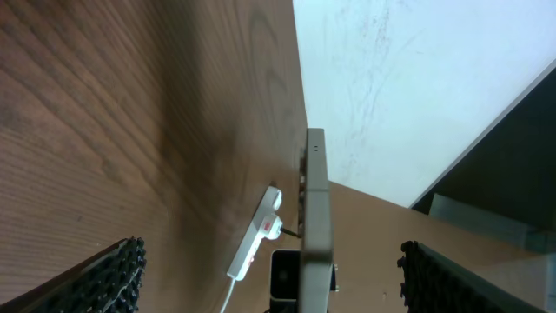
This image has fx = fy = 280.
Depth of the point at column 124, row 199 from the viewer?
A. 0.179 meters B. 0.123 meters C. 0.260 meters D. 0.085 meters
C.
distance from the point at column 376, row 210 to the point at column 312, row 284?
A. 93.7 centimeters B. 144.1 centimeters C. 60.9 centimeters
A.
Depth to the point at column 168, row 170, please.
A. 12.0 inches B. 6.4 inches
A.
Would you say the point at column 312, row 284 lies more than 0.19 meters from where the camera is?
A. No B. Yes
A.
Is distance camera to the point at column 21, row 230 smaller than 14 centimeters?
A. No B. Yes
A.
